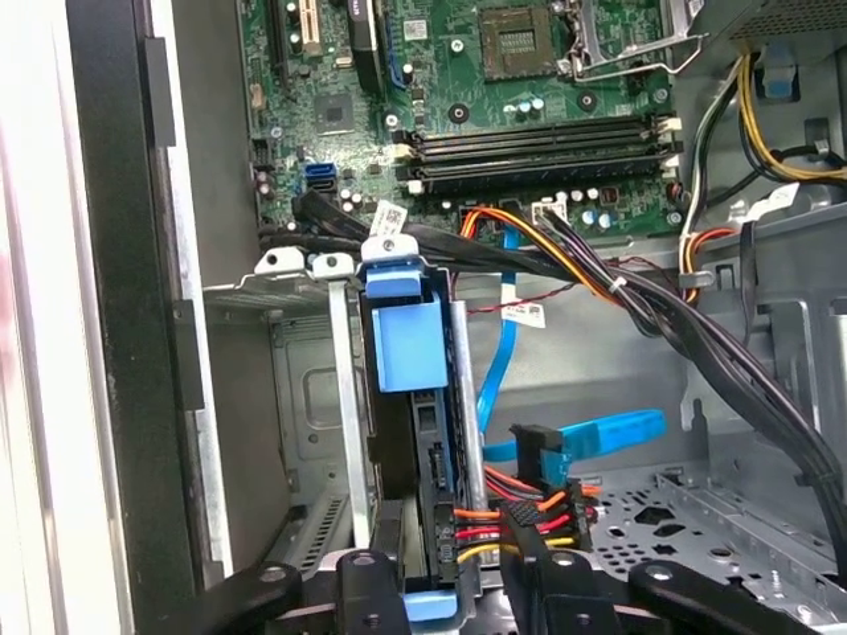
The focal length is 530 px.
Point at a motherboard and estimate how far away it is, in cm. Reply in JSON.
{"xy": [440, 109], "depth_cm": 30.2}
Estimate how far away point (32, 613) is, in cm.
31.8
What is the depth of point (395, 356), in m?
0.161
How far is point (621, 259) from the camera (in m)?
0.308
